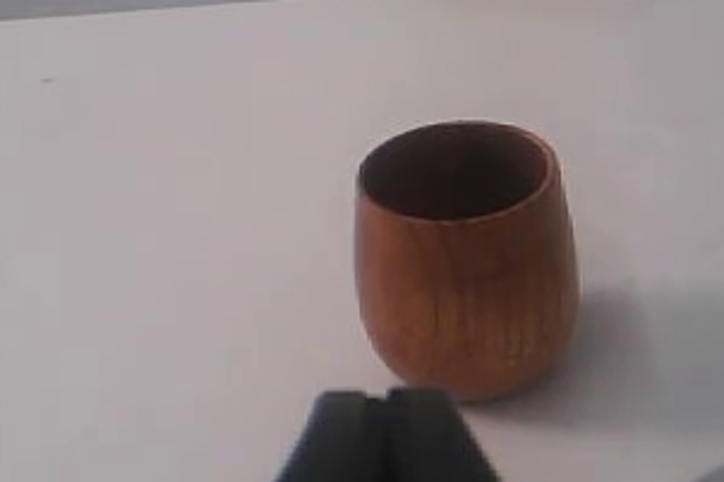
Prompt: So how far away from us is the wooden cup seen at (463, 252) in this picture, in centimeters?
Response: 35.9 cm

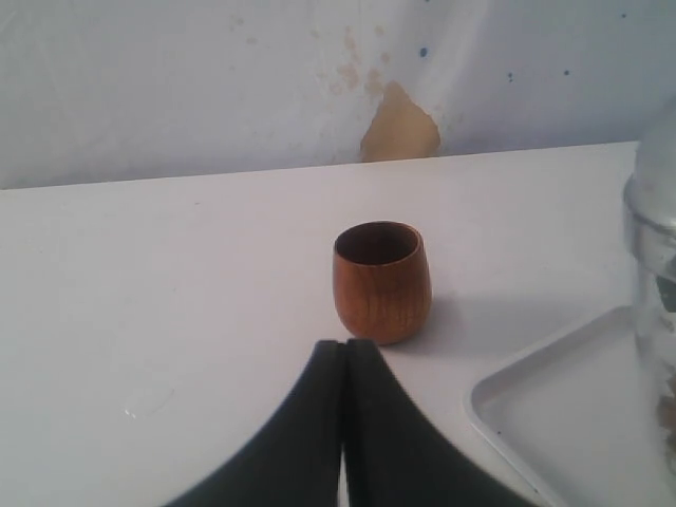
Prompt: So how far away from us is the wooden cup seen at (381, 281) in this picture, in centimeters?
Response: 35.9 cm

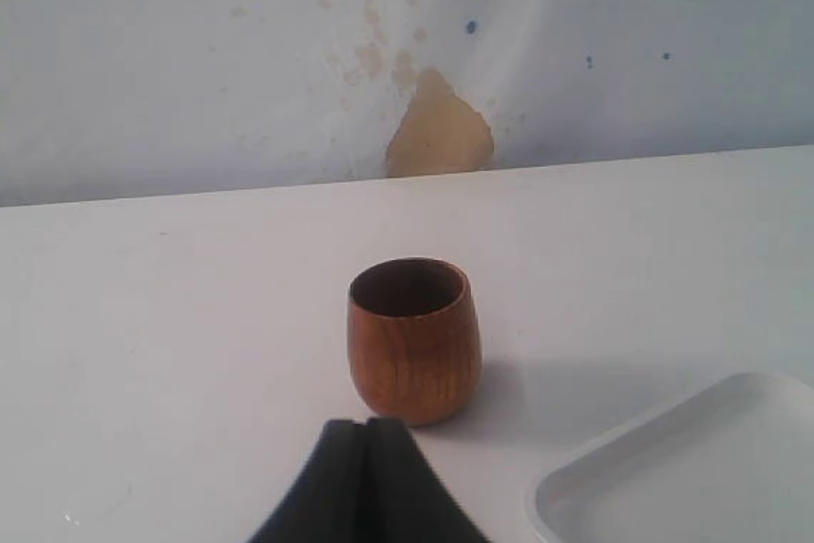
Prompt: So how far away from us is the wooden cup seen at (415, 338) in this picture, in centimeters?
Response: 35.9 cm

